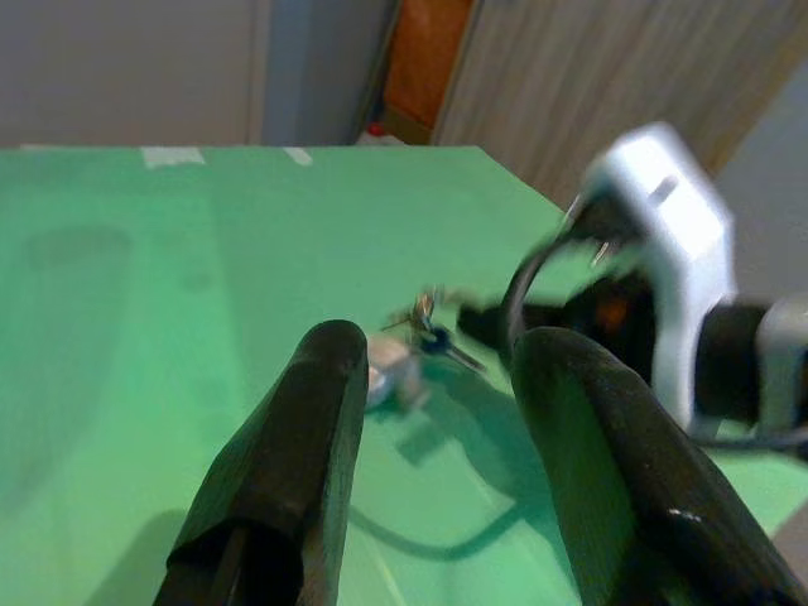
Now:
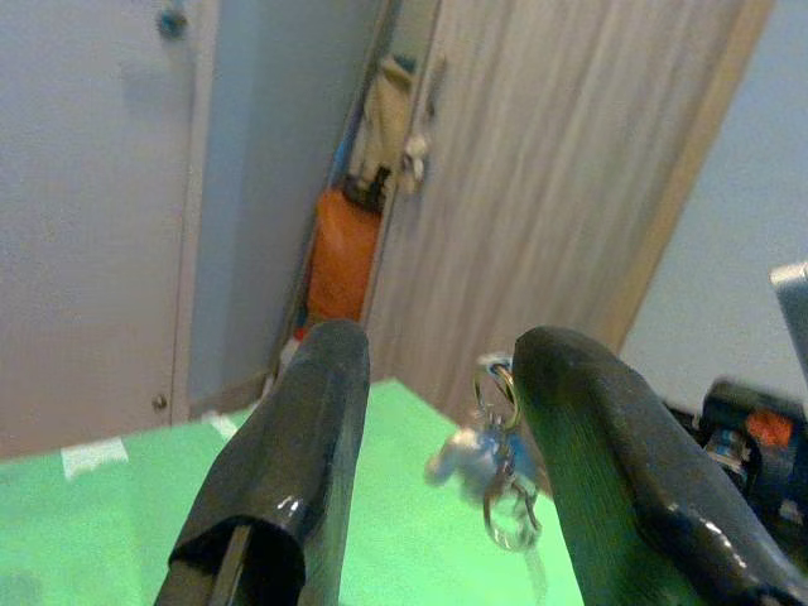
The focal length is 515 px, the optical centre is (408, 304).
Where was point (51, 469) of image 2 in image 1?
[132, 158]
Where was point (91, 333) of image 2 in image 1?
[166, 91]
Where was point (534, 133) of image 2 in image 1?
out of view
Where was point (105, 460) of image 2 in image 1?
[183, 160]
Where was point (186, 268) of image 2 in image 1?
[259, 29]
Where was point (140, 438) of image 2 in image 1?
[216, 150]
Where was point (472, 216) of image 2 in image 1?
out of view
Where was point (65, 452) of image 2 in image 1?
[144, 149]
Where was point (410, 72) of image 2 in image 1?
out of view
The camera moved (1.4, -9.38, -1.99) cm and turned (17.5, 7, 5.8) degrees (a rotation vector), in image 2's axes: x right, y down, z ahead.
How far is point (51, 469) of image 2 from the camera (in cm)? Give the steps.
Same point in image 1: (132, 158)
Lens distortion: small
Corrected for the turn = (132, 158) rotated by (-17.5, -7, -5.8) degrees = (49, 347)
Shift in y = 347 - 469 = -122 px
Pixels from centre = 347 - 304 = 43 px
Depth = (focal length * move down - pixels from centre * move ahead) / shift = (515 * (-9.38) - 43 * (-1.99)) / (-122) = (-4830.7 - (-85.57)) / (-122) = -4745.13 / (-122) = 38.9 cm
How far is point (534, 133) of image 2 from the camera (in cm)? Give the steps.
Same point in image 1: out of view, so can't triangulate
Estimated depth ~ 86.9 cm
